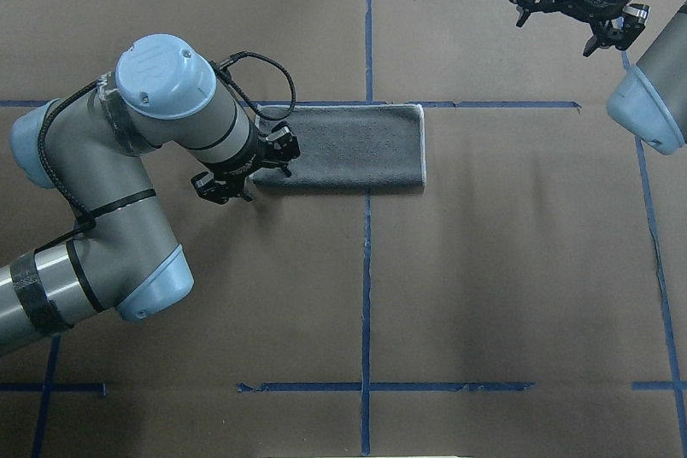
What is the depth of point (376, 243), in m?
0.823
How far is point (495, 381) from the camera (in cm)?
75.9
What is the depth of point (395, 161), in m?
0.855
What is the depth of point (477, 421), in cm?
74.0
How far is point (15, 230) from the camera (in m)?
0.821
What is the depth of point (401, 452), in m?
0.728
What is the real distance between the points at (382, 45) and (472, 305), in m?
0.419
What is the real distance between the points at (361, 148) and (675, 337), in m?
0.492
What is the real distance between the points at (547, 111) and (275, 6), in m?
0.459
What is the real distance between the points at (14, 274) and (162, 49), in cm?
23.8
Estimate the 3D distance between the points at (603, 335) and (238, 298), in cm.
48.4
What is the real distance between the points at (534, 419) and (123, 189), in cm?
55.1
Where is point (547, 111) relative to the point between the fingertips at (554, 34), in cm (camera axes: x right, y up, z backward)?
3.1, -8.2, -14.2
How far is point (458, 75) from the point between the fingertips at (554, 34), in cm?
19.1
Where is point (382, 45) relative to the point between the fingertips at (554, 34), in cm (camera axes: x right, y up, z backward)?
-21.7, 2.5, -17.9
